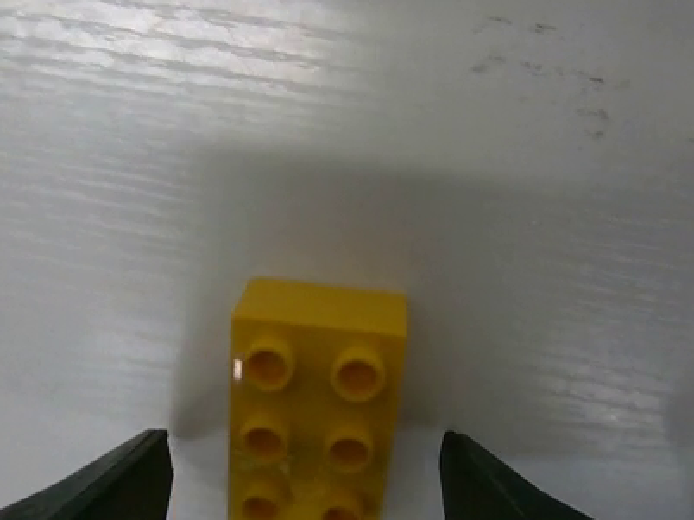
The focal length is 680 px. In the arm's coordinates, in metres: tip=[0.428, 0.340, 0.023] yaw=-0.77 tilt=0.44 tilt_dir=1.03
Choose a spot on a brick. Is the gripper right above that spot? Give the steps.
Brick: pixel (318, 432)
Going straight down, the gripper lands at: (302, 448)
Offset right in the image ≈ 0.006 m
Offset up in the image ≈ 0.015 m
Image right, in the arm's axes = (cos(yaw), sin(yaw)) = (cos(-0.77), sin(-0.77)) = (0.718, -0.696)
Image up, in the arm's axes = (-sin(yaw), cos(yaw)) = (0.696, 0.718)
Move = offset right · image right + offset up · image up = 0.006 · (0.718, -0.696) + 0.015 · (0.696, 0.718) = (0.015, 0.007) m
Target = tip + move = (0.428, 0.340) + (0.015, 0.007) = (0.443, 0.347) m
Distance to move = √(0.015² + 0.007²) = 0.017 m
Lined up (within 0.02 m)? 0.017 < 0.02, so yes
